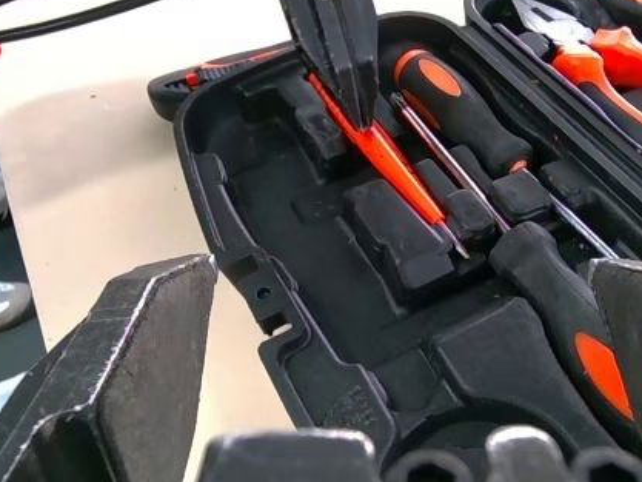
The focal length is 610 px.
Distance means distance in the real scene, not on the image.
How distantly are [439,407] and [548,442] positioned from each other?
127mm

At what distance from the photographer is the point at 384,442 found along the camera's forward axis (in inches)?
6.56

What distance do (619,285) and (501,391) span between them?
0.09m

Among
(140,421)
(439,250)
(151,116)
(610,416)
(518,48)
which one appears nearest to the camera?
(140,421)

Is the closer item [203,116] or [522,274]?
[522,274]

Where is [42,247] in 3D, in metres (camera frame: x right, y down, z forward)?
(-0.114, 0.003, 0.259)

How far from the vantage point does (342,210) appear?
0.23 meters

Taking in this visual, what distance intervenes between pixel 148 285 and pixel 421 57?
0.680ft

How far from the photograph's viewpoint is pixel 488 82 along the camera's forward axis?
24.8 cm

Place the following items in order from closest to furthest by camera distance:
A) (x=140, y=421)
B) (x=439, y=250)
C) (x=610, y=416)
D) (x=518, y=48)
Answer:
1. (x=140, y=421)
2. (x=610, y=416)
3. (x=439, y=250)
4. (x=518, y=48)

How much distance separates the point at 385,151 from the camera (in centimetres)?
23.3

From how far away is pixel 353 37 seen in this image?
221 mm

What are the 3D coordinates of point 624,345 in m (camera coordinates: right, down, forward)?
(0.046, 0.016, 0.089)

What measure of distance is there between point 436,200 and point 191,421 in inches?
5.93

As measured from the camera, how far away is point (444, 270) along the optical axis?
0.20 m

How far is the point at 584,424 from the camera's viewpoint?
0.16m

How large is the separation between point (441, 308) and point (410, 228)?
0.03 metres

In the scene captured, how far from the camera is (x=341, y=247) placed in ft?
0.74

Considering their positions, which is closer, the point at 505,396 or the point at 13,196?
the point at 505,396

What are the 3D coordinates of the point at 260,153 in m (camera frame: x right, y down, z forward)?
(-0.025, -0.037, 0.260)

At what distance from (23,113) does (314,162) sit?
6.61 inches

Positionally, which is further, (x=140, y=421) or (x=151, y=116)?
(x=151, y=116)

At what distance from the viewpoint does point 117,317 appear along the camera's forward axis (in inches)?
2.82
